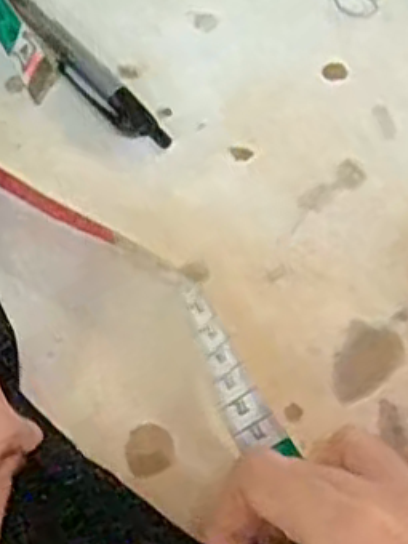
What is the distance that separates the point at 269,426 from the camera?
0.328 metres

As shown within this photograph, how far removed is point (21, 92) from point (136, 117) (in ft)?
0.162

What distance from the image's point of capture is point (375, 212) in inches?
14.85

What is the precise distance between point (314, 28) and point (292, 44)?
0.013 meters

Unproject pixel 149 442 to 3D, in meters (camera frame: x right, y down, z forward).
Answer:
(-0.019, 0.059, 0.332)

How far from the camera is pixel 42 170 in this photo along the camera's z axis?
37.2cm

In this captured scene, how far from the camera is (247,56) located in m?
0.406

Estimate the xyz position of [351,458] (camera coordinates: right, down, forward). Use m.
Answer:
(0.045, 0.057, 0.298)

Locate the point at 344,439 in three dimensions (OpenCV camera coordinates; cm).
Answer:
(4.4, 5.2, 30.5)

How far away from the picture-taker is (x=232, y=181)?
37.9 centimetres

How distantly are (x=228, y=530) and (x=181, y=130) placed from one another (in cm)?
16.6

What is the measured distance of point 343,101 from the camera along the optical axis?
1.320 ft

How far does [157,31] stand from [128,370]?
150mm

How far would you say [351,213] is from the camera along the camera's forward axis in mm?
377

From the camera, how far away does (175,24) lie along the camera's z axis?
1.349ft

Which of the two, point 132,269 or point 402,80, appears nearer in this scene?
point 132,269

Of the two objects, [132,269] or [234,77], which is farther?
[234,77]

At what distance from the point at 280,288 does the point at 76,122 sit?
0.106m

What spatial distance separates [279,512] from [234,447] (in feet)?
0.197

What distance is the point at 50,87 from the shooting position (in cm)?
39.4

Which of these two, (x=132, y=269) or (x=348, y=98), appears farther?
(x=348, y=98)
